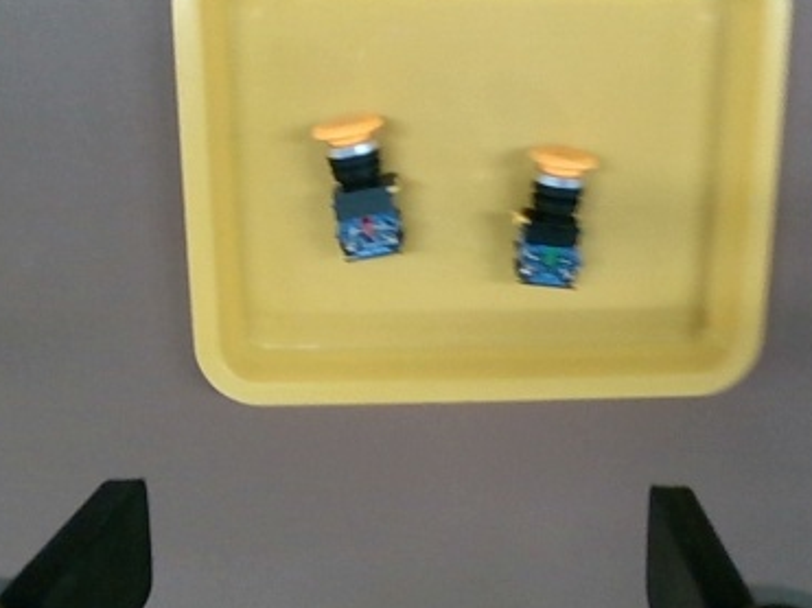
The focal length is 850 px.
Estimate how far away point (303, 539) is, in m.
0.54
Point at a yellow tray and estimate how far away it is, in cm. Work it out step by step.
Position in the image: (631, 51)
Edge pixels: (184, 170), (775, 170)
Apparent size = 775 - 184 = 591 px
Actual size ~ 33.2 cm
Depth = focal length * actual size / apparent size = 850 * 33.2 / 591 = 47.7 cm
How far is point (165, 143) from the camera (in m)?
0.48
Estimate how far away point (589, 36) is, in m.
0.49
